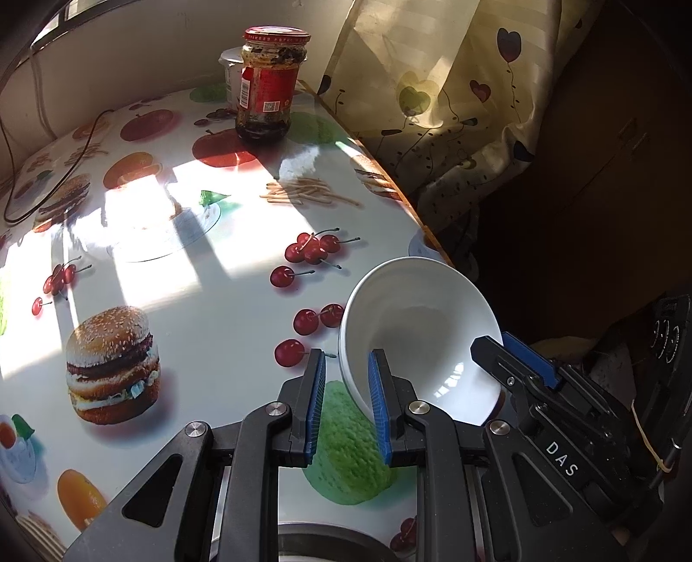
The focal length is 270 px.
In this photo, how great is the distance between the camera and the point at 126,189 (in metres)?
0.185

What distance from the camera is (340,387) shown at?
0.560 ft

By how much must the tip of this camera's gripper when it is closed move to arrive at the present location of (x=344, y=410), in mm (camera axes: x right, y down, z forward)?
(1, 46, 34)

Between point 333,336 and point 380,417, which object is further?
point 333,336

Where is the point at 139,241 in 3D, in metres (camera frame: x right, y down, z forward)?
(-0.170, -0.040, 0.170)

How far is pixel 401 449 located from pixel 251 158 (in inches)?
11.05

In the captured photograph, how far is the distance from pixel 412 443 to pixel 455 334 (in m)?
0.110

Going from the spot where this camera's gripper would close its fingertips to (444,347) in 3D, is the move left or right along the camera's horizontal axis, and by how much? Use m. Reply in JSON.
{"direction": "right", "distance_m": 0.065}

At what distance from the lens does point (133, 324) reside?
14.4 cm

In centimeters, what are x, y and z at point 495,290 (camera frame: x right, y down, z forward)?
(52.9, 0.1, 82.0)

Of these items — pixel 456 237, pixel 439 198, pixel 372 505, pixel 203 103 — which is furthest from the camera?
pixel 456 237

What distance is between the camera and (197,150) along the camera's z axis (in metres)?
0.229

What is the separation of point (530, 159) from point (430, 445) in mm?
509

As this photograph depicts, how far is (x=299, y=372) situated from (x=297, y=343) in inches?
0.80

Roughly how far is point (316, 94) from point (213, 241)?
0.339 m

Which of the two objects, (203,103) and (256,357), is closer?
(256,357)

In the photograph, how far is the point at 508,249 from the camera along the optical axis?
73.8 cm

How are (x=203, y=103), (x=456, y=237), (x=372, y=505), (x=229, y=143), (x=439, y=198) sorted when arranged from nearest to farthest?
(x=372, y=505), (x=229, y=143), (x=203, y=103), (x=439, y=198), (x=456, y=237)

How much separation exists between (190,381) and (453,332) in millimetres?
173

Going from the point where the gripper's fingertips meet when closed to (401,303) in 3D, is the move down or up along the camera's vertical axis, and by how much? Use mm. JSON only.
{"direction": "up", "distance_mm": 27}

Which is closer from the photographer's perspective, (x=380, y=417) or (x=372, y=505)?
(x=380, y=417)

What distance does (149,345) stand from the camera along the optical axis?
0.470ft

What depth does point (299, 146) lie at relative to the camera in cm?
27.0

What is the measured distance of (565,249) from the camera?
593mm

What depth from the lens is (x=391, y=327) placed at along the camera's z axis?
15.0cm

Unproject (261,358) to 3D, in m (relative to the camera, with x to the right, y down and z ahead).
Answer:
(-0.054, 0.045, 0.165)

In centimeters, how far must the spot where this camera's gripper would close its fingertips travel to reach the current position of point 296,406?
5.2
